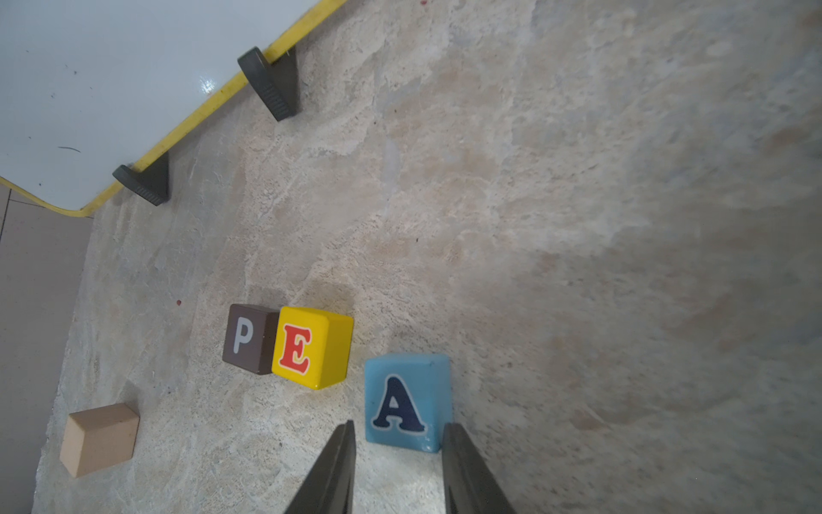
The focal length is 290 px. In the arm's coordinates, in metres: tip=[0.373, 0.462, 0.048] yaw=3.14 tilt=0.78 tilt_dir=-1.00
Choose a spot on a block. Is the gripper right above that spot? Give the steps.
Block: at (406, 400)
Spot straight below the gripper: (401, 436)
Gap right in the image ≈ 0.002 m
Gap up in the image ≈ 0.011 m
Image right, in the arm's axes = (cos(yaw), sin(yaw)) = (cos(3.14), sin(3.14)) = (-1.000, 0.002)
Image up, in the arm's axes = (-sin(yaw), cos(yaw)) = (-0.002, -1.000)
Move = gap right × image right + gap up × image up = 0.002 × (-1.000, 0.002) + 0.011 × (-0.002, -1.000) = (-0.002, -0.011) m
Target = tip + move = (0.373, 0.462) + (-0.002, -0.011) = (0.371, 0.451) m
Distance to move = √((-0.002)² + (-0.011)²) = 0.011 m
Lined up (within 0.02 m)? 0.011 < 0.02, so yes
